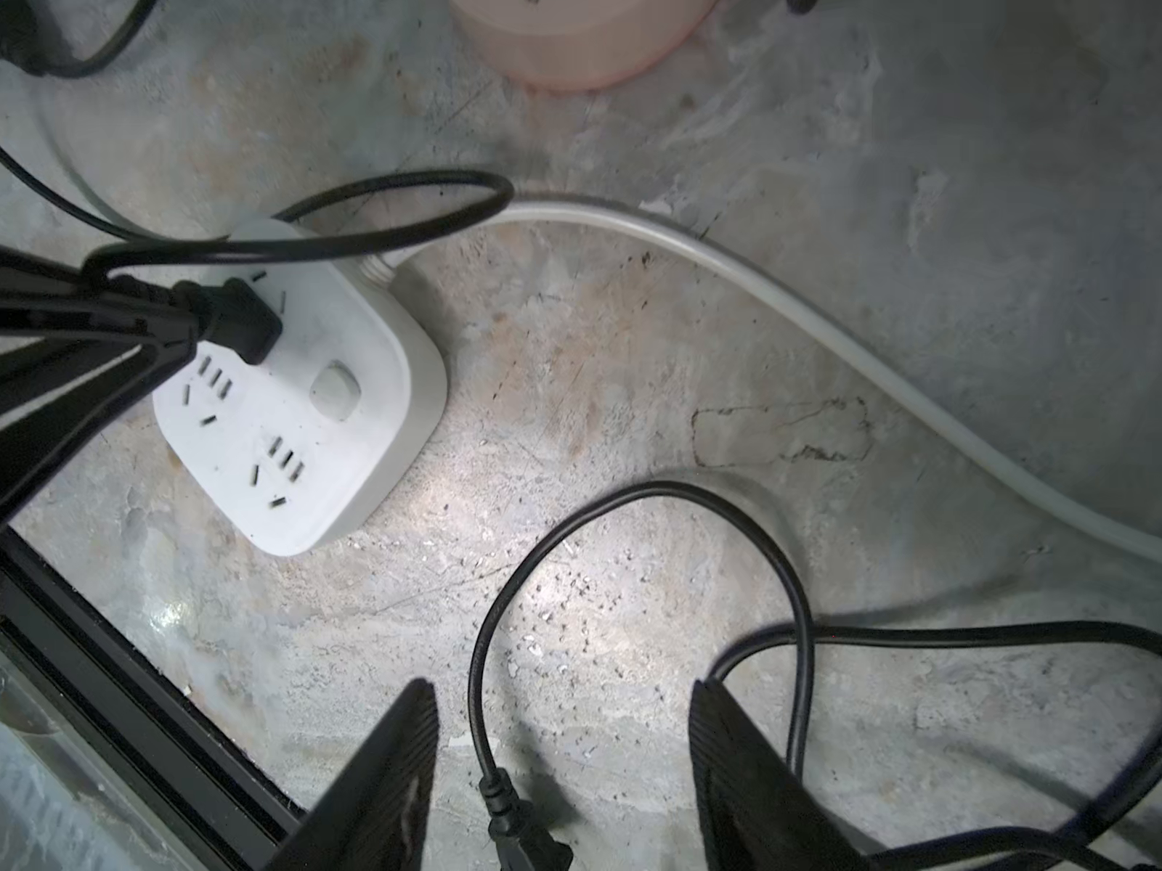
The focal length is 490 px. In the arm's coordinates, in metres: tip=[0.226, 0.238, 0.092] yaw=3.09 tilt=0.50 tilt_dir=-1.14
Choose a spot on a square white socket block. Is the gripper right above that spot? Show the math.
Square white socket block: at (297, 437)
Spot straight below the gripper: (615, 573)
Gap right in the image ≈ -0.111 m
Gap up in the image ≈ 0.046 m
Image right, in the arm's axes = (cos(yaw), sin(yaw)) = (cos(3.09), sin(3.09)) = (-0.999, 0.052)
Image up, in the arm's axes = (-sin(yaw), cos(yaw)) = (-0.052, -0.999)
Move = gap right × image right + gap up × image up = -0.111 × (-0.999, 0.052) + 0.046 × (-0.052, -0.999) = (0.108, -0.052) m
Goal = tip + move = (0.226, 0.238) + (0.108, -0.052) = (0.334, 0.186) m
Distance to move = √(0.108² + (-0.052)²) = 0.120 m
Lined up (within 0.02 m)? 0.120 ≥ 0.02, so no
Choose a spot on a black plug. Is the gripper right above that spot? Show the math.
Black plug: at (524, 839)
Spot straight below the gripper: (615, 573)
Gap right in the image ≈ -0.031 m
Gap up in the image ≈ -0.087 m
Image right, in the arm's axes = (cos(yaw), sin(yaw)) = (cos(3.09), sin(3.09)) = (-0.999, 0.052)
Image up, in the arm's axes = (-sin(yaw), cos(yaw)) = (-0.052, -0.999)
Move = gap right × image right + gap up × image up = -0.031 × (-0.999, 0.052) + (-0.087) × (-0.052, -0.999) = (0.035, 0.085) m
Goal = tip + move = (0.226, 0.238) + (0.035, 0.085) = (0.261, 0.323) m
Distance to move = √(0.035² + 0.085²) = 0.092 m
Lined up (within 0.02 m)? 0.092 ≥ 0.02, so no
